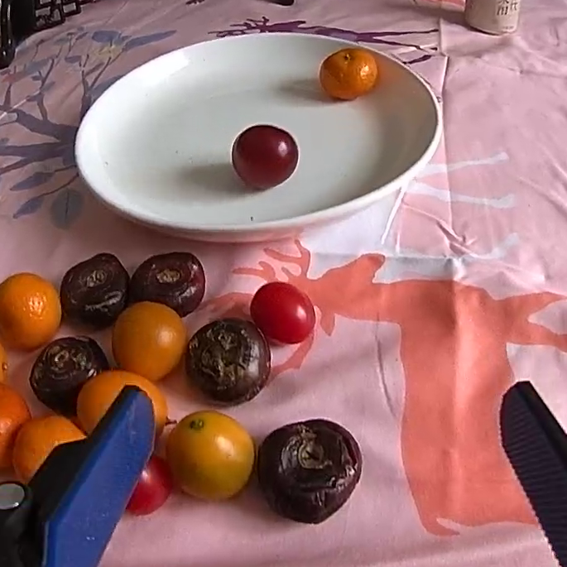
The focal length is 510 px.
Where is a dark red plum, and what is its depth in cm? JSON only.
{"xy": [263, 156], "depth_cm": 30.0}
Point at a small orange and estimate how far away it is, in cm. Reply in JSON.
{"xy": [348, 74], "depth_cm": 37.1}
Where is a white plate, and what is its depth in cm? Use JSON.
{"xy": [140, 103], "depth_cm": 37.5}
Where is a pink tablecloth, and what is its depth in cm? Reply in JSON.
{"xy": [545, 177], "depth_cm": 33.1}
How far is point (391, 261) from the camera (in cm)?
28.4
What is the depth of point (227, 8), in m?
0.563
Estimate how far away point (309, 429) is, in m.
0.200
